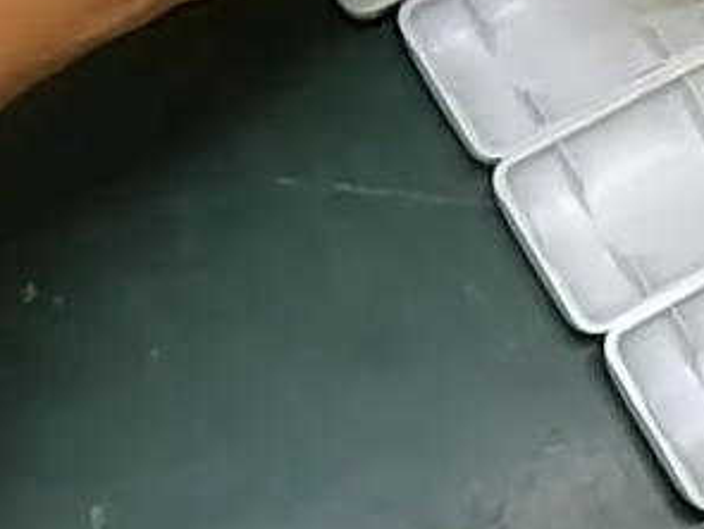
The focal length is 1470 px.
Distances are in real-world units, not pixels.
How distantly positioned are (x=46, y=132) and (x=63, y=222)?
2.2cm

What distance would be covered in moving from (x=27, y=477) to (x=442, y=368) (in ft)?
0.30

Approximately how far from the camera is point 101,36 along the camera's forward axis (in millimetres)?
250

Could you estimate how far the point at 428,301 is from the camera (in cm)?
33.5

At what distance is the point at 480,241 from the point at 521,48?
0.163 ft

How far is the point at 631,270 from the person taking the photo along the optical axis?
0.34m

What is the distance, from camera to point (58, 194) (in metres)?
0.35

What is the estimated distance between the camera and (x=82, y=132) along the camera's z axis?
13.65 inches

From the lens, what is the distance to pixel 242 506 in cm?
32.7

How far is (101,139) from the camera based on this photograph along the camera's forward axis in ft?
1.14

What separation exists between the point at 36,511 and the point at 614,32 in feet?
0.56

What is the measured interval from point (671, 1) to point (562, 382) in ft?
0.32

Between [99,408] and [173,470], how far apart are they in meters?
0.02

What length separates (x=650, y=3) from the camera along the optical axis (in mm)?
353

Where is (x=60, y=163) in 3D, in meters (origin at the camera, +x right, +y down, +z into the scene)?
(-0.067, -0.024, 0.347)

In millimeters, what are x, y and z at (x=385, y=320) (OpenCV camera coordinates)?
(8, 13, 335)

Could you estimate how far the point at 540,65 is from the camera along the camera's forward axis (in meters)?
0.35

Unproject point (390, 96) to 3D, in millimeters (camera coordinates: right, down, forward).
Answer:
(9, -39, 344)
